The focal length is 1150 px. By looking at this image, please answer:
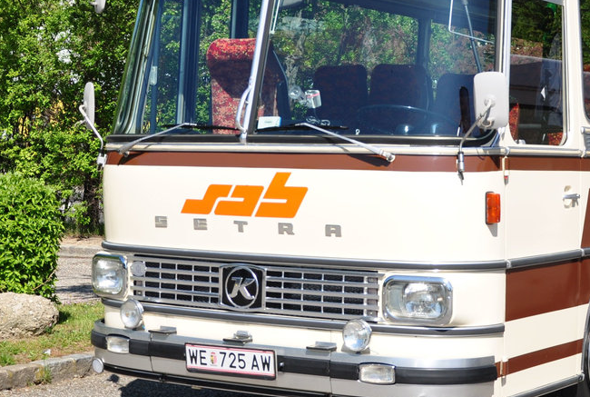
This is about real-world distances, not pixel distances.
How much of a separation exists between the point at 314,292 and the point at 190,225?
91cm

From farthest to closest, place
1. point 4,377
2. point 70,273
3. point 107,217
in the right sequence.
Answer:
point 70,273 → point 4,377 → point 107,217

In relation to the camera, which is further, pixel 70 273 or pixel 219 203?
pixel 70 273

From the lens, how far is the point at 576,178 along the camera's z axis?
22.5 ft

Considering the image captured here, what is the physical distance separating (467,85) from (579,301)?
67.1 inches

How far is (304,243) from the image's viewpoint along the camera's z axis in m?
6.21

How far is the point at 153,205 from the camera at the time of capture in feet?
22.3

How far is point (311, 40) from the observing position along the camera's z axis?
6.60 m

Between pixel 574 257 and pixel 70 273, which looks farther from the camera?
pixel 70 273

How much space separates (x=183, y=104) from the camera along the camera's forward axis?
6994 millimetres

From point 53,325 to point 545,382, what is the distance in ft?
16.3

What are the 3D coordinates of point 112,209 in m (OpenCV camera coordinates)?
(-1.10, 0.06, 7.05)

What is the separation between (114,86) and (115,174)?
12.7 m

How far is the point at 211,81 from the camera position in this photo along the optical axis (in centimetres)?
689

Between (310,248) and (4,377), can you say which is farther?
(4,377)

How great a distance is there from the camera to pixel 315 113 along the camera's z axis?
6419 mm

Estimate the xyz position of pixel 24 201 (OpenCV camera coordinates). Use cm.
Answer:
(-230, 2, 1000)

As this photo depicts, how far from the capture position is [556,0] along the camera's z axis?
6.80m

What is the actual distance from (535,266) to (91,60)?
13.6 meters

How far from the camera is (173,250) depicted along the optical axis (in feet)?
21.9

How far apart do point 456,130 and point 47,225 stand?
5.12 metres

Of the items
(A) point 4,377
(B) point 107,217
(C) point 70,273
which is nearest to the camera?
(B) point 107,217

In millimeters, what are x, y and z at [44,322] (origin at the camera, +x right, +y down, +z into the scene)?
(-2106, 1041, 9909)
